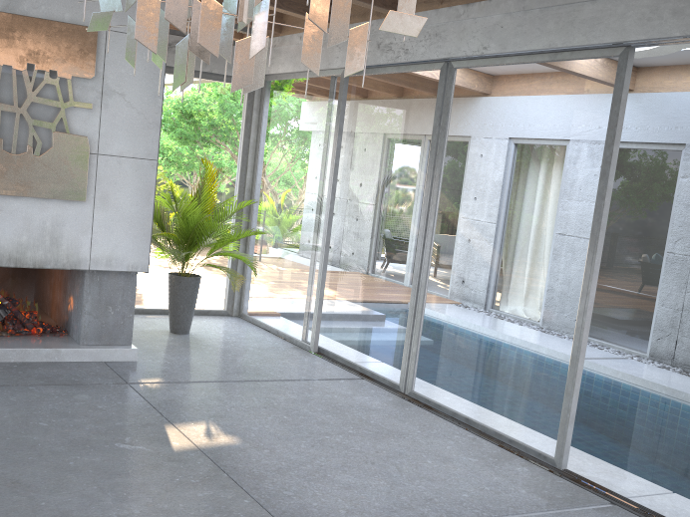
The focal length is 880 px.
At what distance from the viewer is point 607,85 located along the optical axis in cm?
574

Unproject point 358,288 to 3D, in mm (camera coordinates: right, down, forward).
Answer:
(122, 277, 8150)

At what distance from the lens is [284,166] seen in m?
9.37

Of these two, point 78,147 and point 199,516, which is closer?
point 199,516

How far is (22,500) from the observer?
4277 millimetres

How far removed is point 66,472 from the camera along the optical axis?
4719 millimetres

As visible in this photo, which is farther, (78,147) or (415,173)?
(415,173)

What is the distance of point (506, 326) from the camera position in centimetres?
642

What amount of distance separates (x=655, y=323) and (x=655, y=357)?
390 mm

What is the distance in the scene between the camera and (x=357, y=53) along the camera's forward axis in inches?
71.3

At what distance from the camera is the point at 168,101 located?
31.0 ft

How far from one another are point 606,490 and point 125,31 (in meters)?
4.90

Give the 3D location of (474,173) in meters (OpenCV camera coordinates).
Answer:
(0.97, -0.64, 6.82)

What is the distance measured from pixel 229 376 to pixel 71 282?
1.66 meters

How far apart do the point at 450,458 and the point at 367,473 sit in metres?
0.75

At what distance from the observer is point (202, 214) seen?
8.81m

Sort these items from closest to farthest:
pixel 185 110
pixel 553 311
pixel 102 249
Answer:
1. pixel 553 311
2. pixel 102 249
3. pixel 185 110

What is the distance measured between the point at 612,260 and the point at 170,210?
542 centimetres

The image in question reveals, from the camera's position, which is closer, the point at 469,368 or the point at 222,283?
the point at 469,368

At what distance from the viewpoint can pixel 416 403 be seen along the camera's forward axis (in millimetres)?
7135

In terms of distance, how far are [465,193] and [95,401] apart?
317 cm

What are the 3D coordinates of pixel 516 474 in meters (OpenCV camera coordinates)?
(1.09, 1.39, 5.68)

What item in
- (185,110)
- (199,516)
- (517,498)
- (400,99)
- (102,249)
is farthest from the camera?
(185,110)
